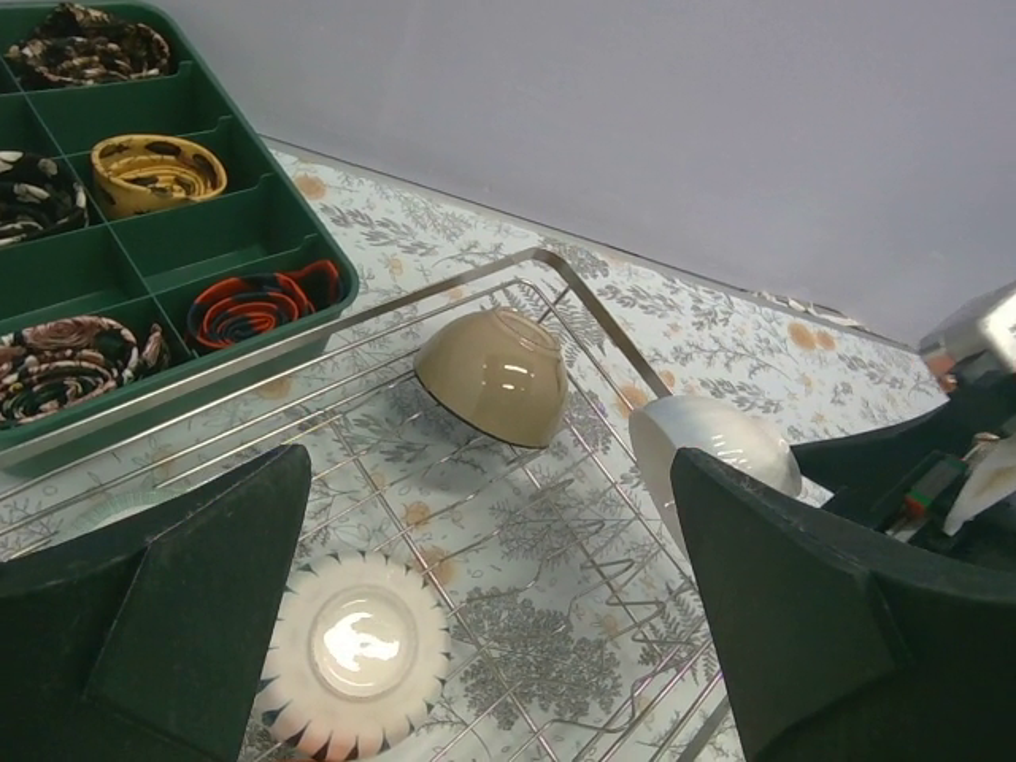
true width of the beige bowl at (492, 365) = 9.7 centimetres
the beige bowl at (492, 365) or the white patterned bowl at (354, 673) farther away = the beige bowl
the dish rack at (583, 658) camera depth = 44.0 centimetres
